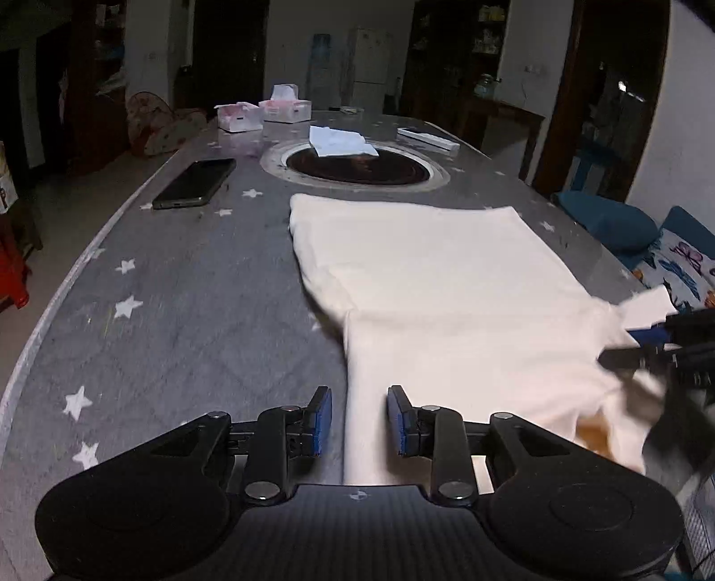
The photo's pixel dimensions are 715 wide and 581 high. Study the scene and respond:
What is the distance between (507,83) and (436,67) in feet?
5.372

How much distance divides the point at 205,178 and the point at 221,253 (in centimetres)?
19.7

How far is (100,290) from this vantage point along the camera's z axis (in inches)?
8.78

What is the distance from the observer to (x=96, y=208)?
5.833 ft

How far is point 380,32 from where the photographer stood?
125.98 inches

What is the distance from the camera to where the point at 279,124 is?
2.366ft

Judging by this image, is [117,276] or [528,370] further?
[117,276]

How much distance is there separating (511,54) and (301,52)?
2.947 metres

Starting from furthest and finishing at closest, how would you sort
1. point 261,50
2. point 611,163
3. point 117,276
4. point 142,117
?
point 261,50 > point 142,117 > point 611,163 > point 117,276

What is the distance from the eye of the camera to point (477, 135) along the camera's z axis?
2.771 meters

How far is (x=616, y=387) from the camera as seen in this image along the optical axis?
7.34 inches

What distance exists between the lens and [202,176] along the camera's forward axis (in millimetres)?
399

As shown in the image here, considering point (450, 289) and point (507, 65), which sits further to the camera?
point (507, 65)

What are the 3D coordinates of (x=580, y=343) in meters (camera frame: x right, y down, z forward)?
(0.175, 0.023, 0.220)

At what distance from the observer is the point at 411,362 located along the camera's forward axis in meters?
0.194

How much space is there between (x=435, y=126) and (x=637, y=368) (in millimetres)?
983

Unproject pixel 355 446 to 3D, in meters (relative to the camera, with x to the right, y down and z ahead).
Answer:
(-0.002, 0.065, 0.153)
